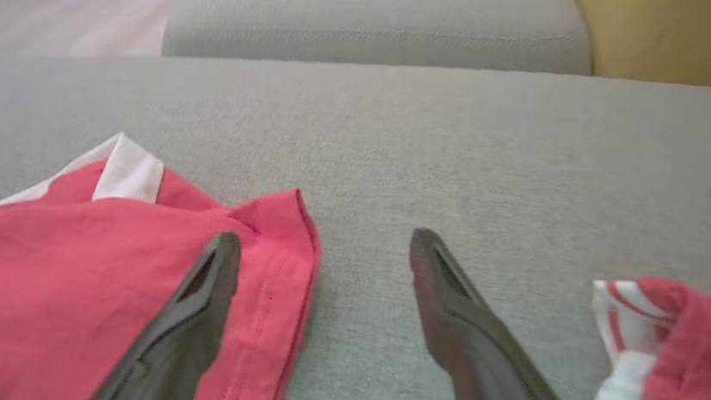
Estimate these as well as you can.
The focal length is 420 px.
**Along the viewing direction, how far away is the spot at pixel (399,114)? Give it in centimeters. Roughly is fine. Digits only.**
30

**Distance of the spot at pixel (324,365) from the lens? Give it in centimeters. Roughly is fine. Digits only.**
18

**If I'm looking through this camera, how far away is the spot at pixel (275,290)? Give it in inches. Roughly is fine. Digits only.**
7

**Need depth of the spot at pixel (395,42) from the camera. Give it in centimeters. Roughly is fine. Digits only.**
50

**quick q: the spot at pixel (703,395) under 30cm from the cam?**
yes

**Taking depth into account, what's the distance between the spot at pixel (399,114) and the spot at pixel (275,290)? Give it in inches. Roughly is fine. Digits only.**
7

